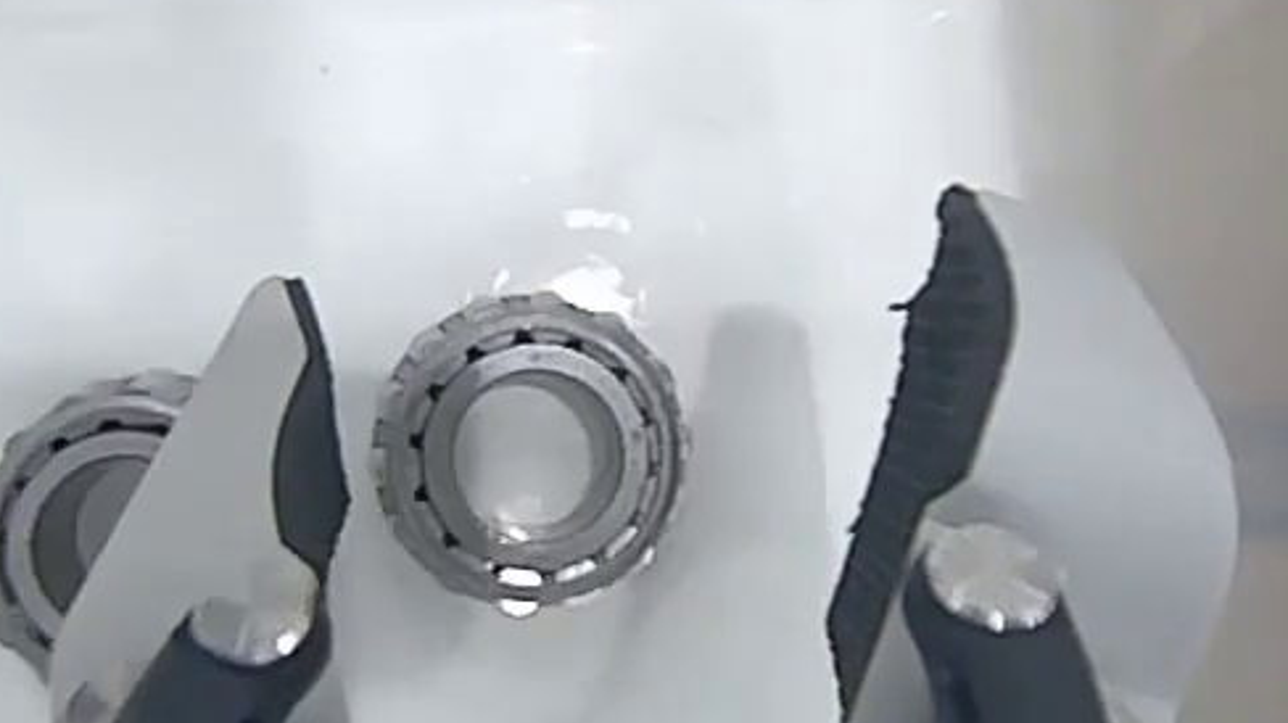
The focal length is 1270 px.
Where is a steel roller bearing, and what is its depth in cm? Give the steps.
Pixel: (523, 460)
Edge pixels: (378, 400), (675, 503)
Span in the image = sqrt((675 - 378)**2 + (503 - 400)**2) = 314 px
Actual span ~ 3.6 cm
Depth = focal length * actual span / span in the image = 1270 * 3.6 / 314 = 14.6 cm
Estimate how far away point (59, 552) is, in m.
0.144
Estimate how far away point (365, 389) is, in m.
0.160
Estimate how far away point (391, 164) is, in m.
0.162
